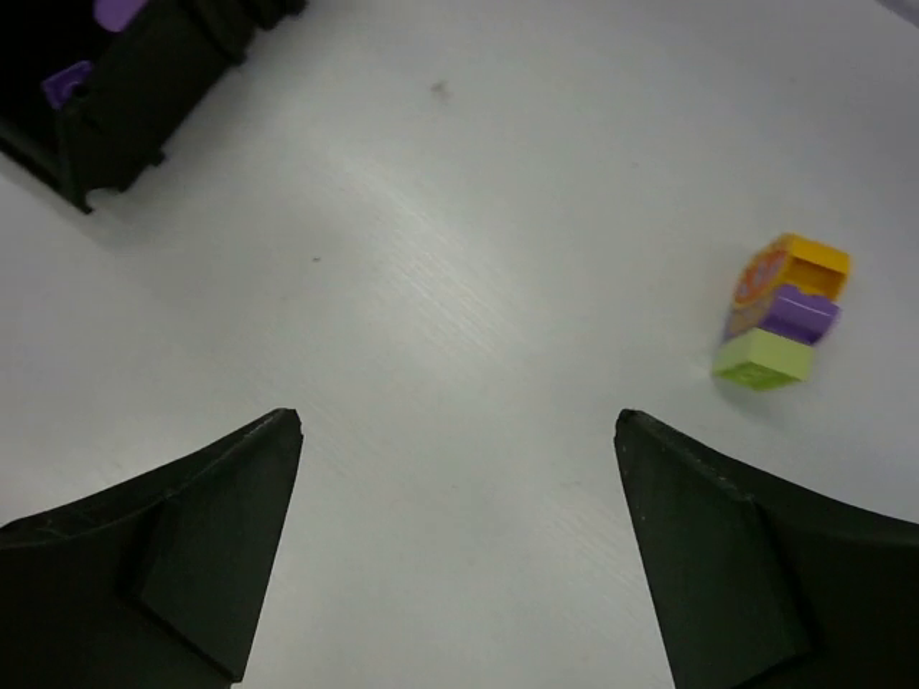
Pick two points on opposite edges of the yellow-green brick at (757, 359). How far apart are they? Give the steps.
Physical span ≈ 5.0 cm
Opposite edges: (720, 346), (807, 376)
Apparent span = √((807 - 720)² + (376 - 346)²) = 92 px
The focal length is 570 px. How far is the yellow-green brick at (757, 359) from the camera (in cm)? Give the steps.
Depth = focal length · physical span / apparent span = 570 · 5.0 / 92 = 31.0 cm
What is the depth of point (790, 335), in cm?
29.3
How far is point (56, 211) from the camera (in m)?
0.373
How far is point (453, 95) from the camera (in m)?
0.386
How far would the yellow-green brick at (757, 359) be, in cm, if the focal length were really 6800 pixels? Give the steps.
Depth = focal length · physical span / apparent span = 6800 · 5.0 / 92 = 369.6 cm
